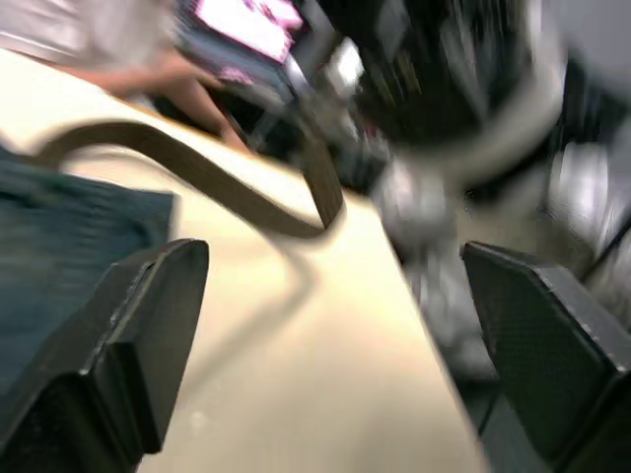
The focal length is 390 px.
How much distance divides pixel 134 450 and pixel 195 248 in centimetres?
4.5

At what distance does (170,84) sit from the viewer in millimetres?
888

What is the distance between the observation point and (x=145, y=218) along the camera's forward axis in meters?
0.265

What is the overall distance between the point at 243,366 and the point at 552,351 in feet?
0.603

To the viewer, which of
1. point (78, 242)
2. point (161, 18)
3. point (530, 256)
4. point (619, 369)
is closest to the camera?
point (619, 369)

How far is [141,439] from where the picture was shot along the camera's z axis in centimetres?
6.7

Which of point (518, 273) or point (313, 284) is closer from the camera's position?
point (518, 273)

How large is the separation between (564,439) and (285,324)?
21.4 cm

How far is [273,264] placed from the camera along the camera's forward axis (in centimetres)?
31.8

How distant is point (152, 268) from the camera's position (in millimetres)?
72

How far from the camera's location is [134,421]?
0.064 m

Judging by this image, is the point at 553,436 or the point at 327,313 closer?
the point at 553,436

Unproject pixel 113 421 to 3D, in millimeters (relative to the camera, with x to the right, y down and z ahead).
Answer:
(-31, 28, 59)

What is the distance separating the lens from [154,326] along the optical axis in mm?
65

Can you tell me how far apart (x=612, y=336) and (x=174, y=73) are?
3.239 ft

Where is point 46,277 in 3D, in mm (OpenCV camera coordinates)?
(-142, 22, 203)

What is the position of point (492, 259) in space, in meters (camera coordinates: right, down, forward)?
(0.040, 0.005, 0.087)

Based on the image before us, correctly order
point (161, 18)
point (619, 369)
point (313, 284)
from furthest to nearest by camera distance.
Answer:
point (161, 18), point (313, 284), point (619, 369)

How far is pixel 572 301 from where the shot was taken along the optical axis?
65mm

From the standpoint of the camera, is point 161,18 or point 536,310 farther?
point 161,18

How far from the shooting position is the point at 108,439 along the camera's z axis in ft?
0.195

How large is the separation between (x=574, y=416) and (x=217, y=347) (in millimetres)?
193

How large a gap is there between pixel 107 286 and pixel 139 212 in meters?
0.217
